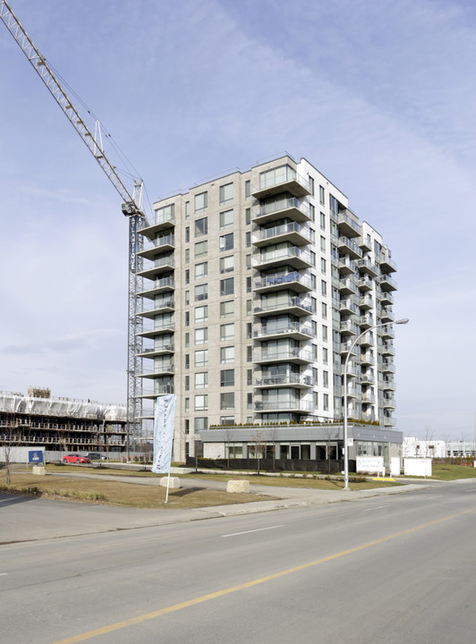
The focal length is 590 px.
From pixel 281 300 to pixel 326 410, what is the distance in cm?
1335

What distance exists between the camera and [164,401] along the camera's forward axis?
24.8m

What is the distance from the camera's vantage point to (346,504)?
88.6 feet

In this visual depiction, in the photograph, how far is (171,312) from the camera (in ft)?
238

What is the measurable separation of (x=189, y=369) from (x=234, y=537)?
180 feet

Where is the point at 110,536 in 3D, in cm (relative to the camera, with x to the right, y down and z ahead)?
(-342, 575, 1574)

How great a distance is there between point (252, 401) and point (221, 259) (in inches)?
657

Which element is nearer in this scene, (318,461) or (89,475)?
(89,475)

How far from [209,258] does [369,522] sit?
173 ft

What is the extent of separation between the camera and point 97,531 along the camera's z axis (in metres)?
16.6

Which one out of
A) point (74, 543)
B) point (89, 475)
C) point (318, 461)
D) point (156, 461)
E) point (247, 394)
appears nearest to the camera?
point (74, 543)

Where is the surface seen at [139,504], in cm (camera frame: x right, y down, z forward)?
(-401, 741, 2377)

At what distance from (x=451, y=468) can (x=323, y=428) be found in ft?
103

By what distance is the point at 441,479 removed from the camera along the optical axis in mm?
53406

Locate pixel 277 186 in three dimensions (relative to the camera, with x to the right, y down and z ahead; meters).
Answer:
(4.21, -14.32, 61.97)

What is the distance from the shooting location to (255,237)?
210ft

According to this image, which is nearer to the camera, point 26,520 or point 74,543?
point 74,543

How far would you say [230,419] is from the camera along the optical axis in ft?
213

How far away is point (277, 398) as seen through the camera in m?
61.8

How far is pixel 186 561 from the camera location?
437 inches

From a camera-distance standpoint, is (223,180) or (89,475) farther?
(223,180)

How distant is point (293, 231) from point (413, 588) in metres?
53.9

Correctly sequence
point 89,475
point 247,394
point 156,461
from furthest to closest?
point 247,394, point 89,475, point 156,461
